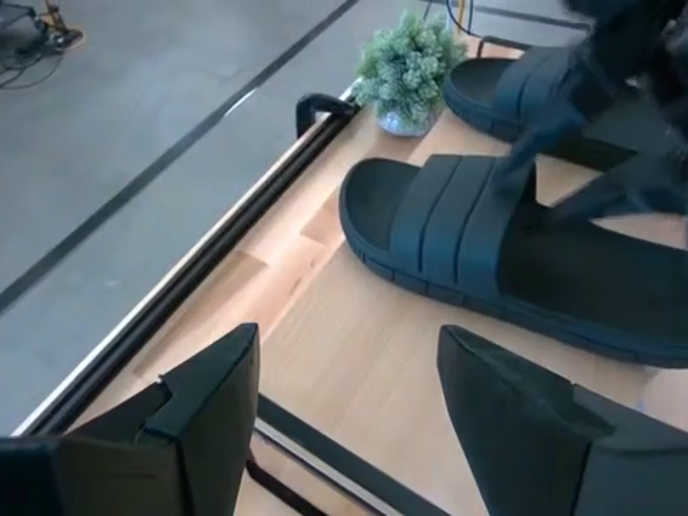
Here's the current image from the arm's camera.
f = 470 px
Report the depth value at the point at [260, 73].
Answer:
243 cm
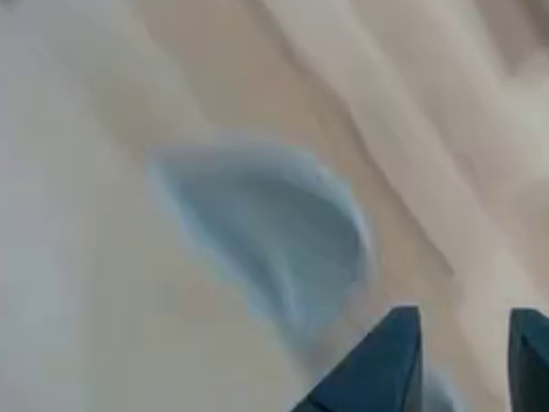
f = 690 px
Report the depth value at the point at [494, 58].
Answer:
34 cm
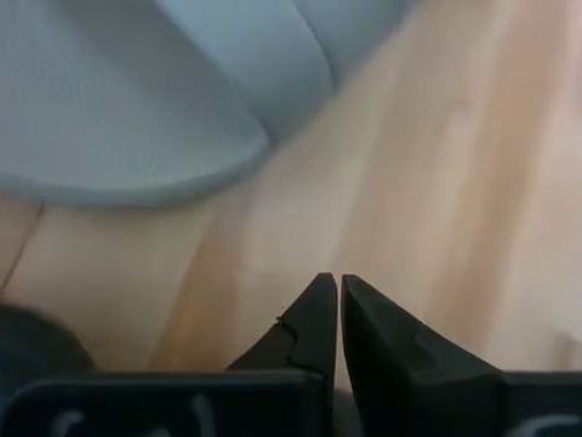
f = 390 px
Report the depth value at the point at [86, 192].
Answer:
12 cm
